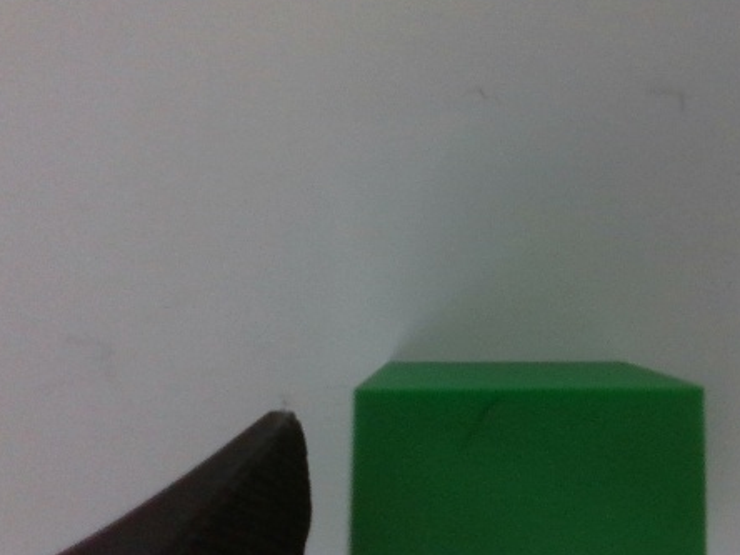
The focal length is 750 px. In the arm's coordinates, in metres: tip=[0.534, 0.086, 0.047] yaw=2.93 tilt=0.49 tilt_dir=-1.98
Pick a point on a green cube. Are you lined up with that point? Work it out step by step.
Green cube: pixel (529, 465)
Going straight down, the gripper lands at: (530, 482)
Offset right in the image ≈ -0.002 m
Offset up in the image ≈ 0.004 m
Image right, in the arm's axes = (cos(yaw), sin(yaw)) = (cos(2.93), sin(2.93)) = (-0.978, 0.210)
Image up, in the arm's axes = (-sin(yaw), cos(yaw)) = (-0.210, -0.978)
Move = offset right × image right + offset up × image up = -0.002 × (-0.978, 0.210) + 0.004 × (-0.210, -0.978) = (0.001, -0.004) m
Goal = tip + move = (0.534, 0.086) + (0.001, -0.004) = (0.535, 0.082) m
Length of the move = √(0.001² + (-0.004)²) = 0.004 m
Lined up (within 0.02 m)? 0.004 < 0.02, so yes
